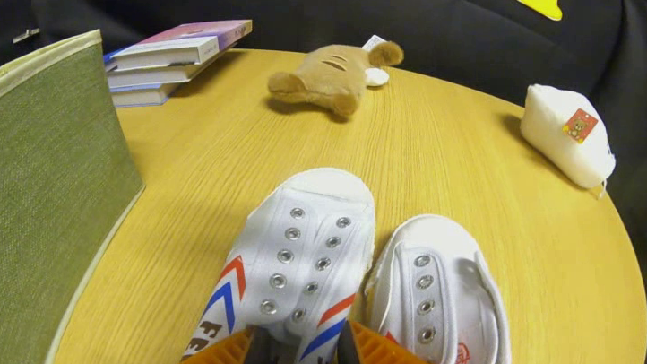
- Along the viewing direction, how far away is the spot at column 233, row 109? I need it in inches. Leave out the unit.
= 14.7
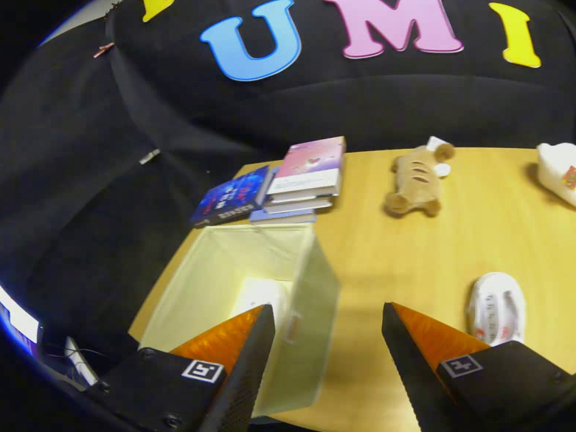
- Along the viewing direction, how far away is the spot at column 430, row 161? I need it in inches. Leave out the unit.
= 18.4
